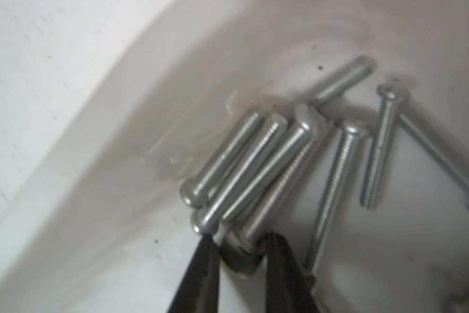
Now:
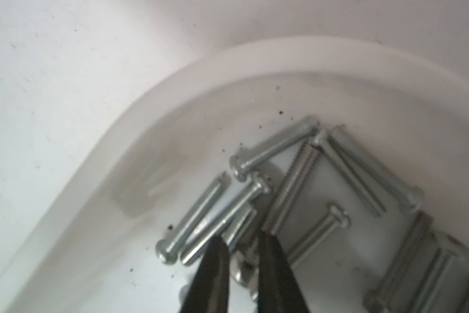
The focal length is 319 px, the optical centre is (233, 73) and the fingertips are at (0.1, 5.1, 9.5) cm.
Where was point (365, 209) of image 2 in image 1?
[451, 193]
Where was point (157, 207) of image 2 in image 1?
[193, 169]
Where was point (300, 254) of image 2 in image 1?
[360, 242]
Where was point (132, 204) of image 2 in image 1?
[162, 164]
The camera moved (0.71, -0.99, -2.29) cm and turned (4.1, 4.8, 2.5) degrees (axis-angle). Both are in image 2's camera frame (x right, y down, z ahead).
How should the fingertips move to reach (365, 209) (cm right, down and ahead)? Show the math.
Same point in image 1: (451, 193)
Lens distortion: small
Corrected for the turn = (451, 193) rotated by (-4.1, -4.8, -2.5) degrees = (424, 204)
Disparity in x = 424 − 365 = 59 px
Pixels from centre = 424 − 233 = 191 px
Depth = (focal length × move right − pixels from centre × move ahead) / disparity = (319 × 0.71 − 191 × (-2.29)) / 59 = (226.49 − (-437.39)) / 59 = 663.88 / 59 = 11.3 cm
Right of the camera ≈ 4.6 cm
Down from the camera ≈ 4.5 cm
From the fingertips = (right, down, depth) − fingertips = (4.6, 4.5, 11.3) − (0.1, 5.1, 9.5) = (4.5, -0.6, 1.8) cm
Between the fingers? no
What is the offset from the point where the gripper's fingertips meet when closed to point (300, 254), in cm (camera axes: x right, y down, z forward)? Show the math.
Same point in image 1: (360, 242)
Lens distortion: small
Corrected for the turn = (360, 242) rotated by (-4.1, -4.8, -2.5) degrees = (342, 261)
Disparity in x = 342 − 300 = 42 px
Pixels from centre = 342 − 233 = 109 px
Depth = (focal length × move right − pixels from centre × move ahead) / disparity = (319 × 0.71 − 109 × (-2.29)) / 42 = (226.49 − (-249.61)) / 42 = 476.1 / 42 = 11.3 cm
Right of the camera ≈ 2.4 cm
Down from the camera ≈ 6.0 cm
From the fingertips = (right, down, depth) − fingertips = (2.4, 6.0, 11.3) − (0.1, 5.1, 9.5) = (2.3, 0.9, 1.8) cm
Between the fingers? maybe
